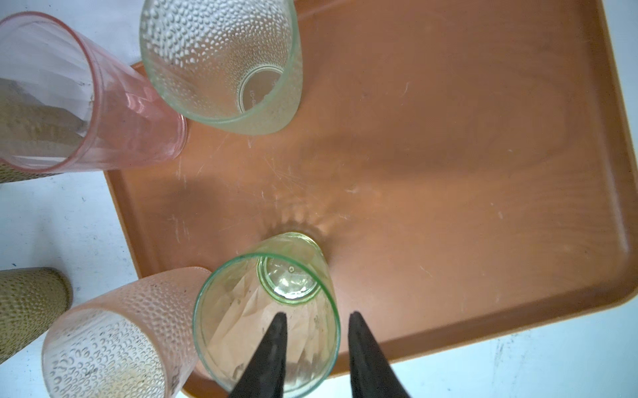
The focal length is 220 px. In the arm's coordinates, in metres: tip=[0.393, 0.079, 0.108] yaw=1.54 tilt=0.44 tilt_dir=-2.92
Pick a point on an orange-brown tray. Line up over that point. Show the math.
Orange-brown tray: pixel (449, 137)
Spot straight below the gripper: (328, 256)
Offset right in the image ~ 0.091 m
Offset up in the image ~ 0.088 m
Image right, in the arm's axes = (cos(yaw), sin(yaw)) = (cos(1.54), sin(1.54)) = (0.031, 1.000)
Image up, in the arm's axes = (-sin(yaw), cos(yaw)) = (-1.000, 0.031)
Move = offset right * image right + offset up * image up = 0.091 * (0.031, 1.000) + 0.088 * (-1.000, 0.031) = (-0.085, 0.094) m
Target = tip + move = (0.393, 0.079) + (-0.085, 0.094) = (0.308, 0.173) m
Distance to move = sqrt((-0.085)**2 + 0.094**2) = 0.127 m
Lined up before moving (within 0.02 m)? 0.127 >= 0.02, so no
